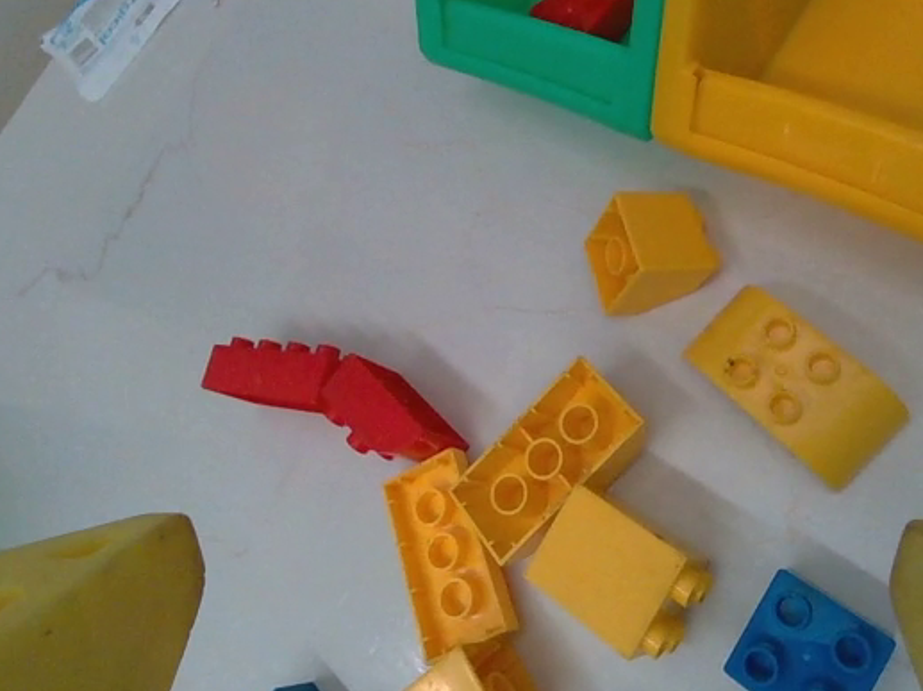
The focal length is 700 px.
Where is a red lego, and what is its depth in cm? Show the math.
Pixel: (368, 399)
Edge pixels: (336, 371), (423, 458)
Apparent size = √((423 − 336)² + (458 − 371)²) = 123 px
Physical size ≈ 4.6 cm
Distance = focal length × physical size / apparent size = 700 × 4.6 / 123 = 26.2 cm
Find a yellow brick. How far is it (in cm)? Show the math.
Pixel: (809, 391)
Edge pixels: (719, 312), (877, 452)
Apparent size = √((877 − 719)² + (452 − 312)²) = 211 px
Physical size ≈ 6.1 cm
Distance = focal length × physical size / apparent size = 700 × 6.1 / 211 = 20.2 cm
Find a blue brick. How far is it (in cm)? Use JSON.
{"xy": [809, 657], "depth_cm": 17.8}
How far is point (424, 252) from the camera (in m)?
0.303
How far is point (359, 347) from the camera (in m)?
0.300
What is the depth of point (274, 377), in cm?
27.2
